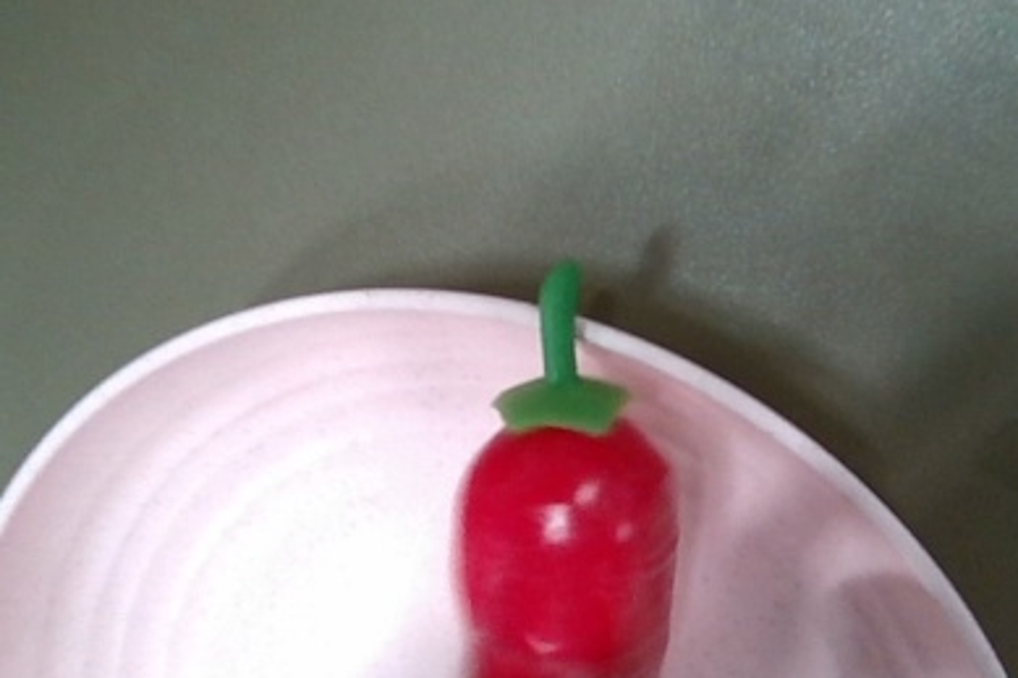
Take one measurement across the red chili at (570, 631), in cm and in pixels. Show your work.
Actual size ≈ 2.8 cm
Endpoints: (467, 629), (668, 634)
Size in the image = √((668 − 467)² + (634 − 629)²) = 201 px
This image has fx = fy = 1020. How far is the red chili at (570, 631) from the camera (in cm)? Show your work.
Distance from the camera = focal length × actual size ÷ size in the image = 1020 × 2.8 ÷ 201 = 14.2 cm
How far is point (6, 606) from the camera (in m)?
0.180
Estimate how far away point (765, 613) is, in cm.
16.7
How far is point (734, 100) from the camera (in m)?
0.157
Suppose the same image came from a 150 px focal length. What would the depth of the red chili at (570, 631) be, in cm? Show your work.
Distance from the camera = focal length × actual size ÷ size in the image = 150 × 2.8 ÷ 201 = 2.1 cm
